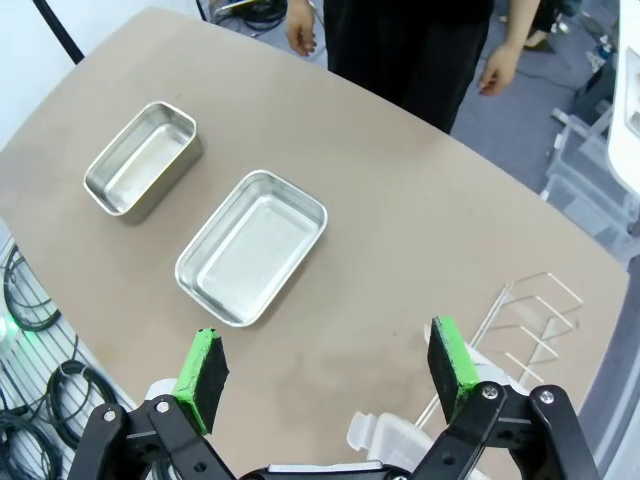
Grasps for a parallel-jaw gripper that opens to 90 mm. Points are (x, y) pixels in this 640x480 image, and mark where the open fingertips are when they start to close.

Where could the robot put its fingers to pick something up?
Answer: [[217, 200], [247, 218]]

